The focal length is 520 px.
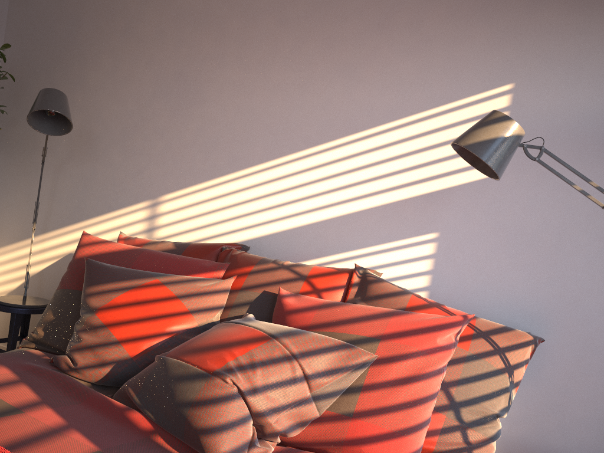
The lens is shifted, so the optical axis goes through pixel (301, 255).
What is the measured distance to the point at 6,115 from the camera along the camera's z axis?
3.49 meters

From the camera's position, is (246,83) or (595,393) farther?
(246,83)

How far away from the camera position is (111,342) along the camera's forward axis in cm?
183

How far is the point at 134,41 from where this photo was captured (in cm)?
302

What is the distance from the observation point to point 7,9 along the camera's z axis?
3.51 metres

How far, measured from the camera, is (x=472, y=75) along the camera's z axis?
2193mm

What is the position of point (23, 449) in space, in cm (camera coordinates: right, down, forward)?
(-64, 45, 121)

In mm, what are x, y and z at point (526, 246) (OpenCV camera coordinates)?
(897, -34, 2086)

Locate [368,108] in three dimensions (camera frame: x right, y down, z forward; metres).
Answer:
(0.30, -0.67, 2.39)

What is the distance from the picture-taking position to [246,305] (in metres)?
2.13

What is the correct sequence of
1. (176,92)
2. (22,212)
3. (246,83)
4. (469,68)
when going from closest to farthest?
(469,68)
(246,83)
(176,92)
(22,212)

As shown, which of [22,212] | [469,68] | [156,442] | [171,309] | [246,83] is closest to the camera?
[156,442]

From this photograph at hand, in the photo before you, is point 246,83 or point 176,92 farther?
point 176,92

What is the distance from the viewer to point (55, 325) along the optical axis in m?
2.12

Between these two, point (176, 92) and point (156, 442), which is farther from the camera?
point (176, 92)

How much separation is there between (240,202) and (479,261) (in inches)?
47.4

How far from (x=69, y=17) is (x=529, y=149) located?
2.84 metres

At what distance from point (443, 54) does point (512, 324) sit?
46.2 inches

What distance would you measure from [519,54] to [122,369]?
195 centimetres

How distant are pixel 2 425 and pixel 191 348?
53 centimetres

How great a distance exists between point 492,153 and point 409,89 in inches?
33.5

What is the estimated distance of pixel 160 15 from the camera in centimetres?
294

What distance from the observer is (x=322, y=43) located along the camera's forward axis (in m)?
2.50
